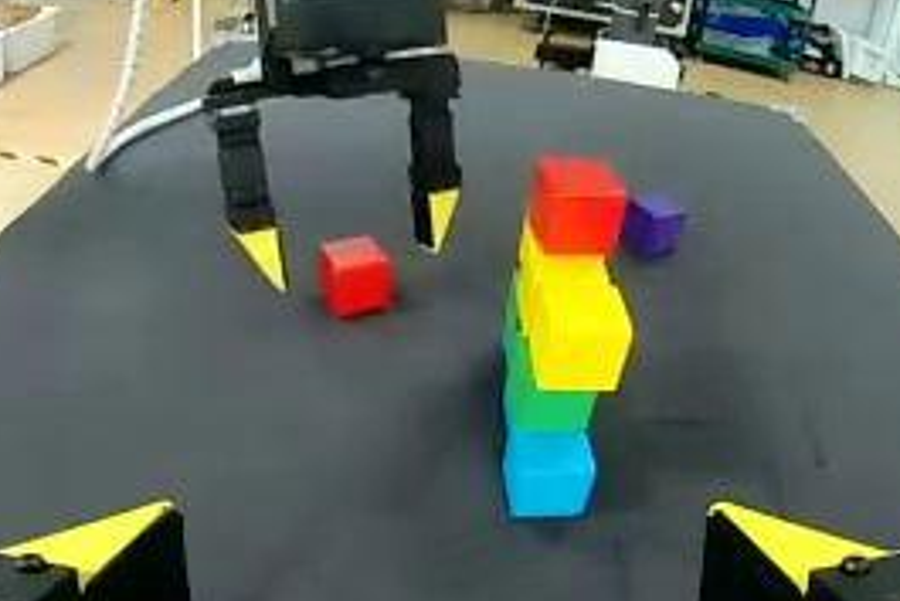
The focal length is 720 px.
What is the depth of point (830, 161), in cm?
66.9
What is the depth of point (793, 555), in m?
0.081
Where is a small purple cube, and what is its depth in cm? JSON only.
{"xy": [657, 222], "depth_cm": 46.0}
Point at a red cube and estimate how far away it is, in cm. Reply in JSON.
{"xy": [579, 195], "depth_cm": 27.3}
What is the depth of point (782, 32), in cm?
384.3
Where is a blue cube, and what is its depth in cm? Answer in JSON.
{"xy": [551, 473], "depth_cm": 27.2}
